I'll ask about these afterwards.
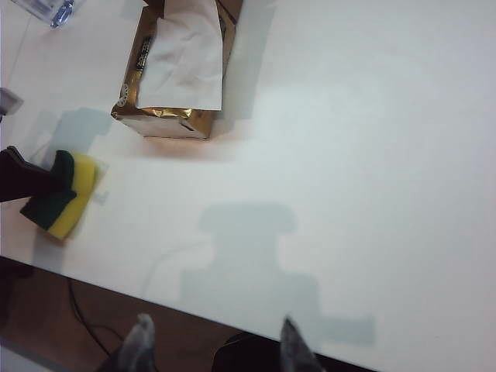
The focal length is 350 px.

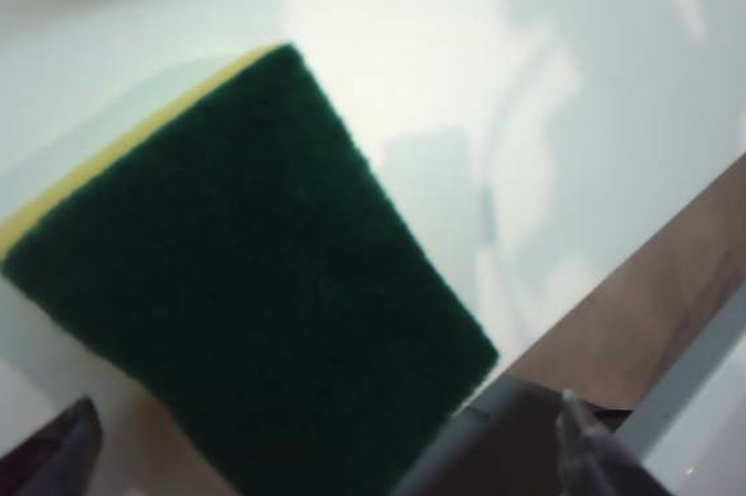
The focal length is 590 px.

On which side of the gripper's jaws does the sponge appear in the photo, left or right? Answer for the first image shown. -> left
